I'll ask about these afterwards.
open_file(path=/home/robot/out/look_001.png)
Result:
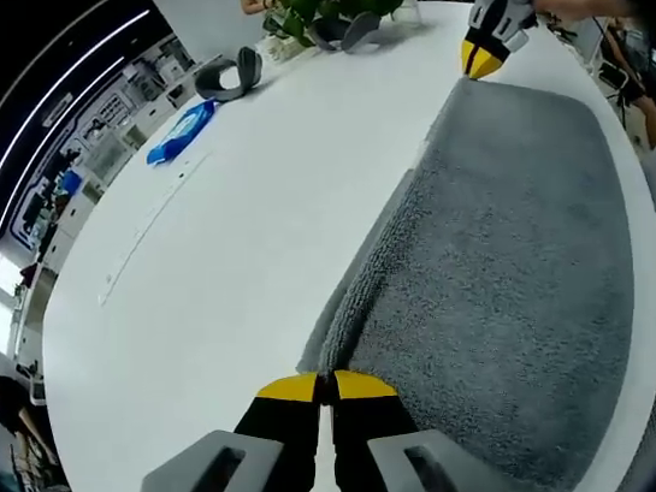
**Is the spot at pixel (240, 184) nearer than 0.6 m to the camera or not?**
Yes.

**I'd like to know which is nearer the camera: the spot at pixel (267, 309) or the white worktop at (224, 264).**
The spot at pixel (267, 309).

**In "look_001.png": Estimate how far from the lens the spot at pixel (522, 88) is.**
0.183 m.

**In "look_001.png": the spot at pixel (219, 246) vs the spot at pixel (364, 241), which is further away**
The spot at pixel (219, 246).

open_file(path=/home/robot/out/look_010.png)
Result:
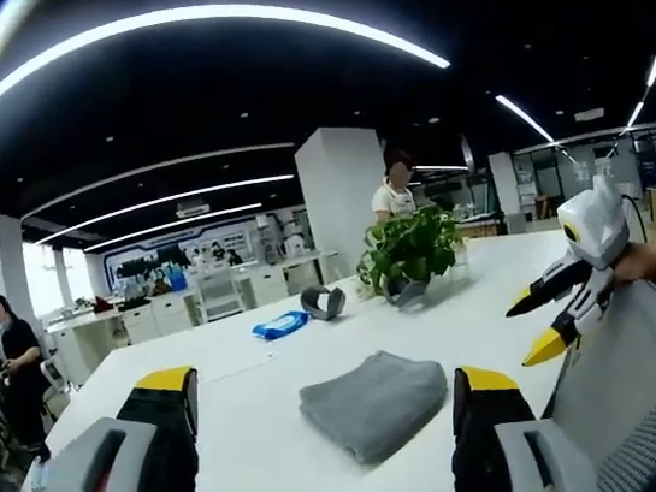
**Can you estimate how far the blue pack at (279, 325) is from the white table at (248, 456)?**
0.530 m.

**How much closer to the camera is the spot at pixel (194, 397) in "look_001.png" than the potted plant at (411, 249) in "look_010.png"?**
0.632 m.

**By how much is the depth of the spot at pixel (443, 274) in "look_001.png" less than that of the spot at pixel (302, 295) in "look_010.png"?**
0.773 m.

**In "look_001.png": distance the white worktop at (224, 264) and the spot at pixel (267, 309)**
0.066 m.

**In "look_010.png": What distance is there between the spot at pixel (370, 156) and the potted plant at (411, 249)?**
3.432 m.

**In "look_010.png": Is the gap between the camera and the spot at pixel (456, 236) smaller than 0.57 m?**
No.

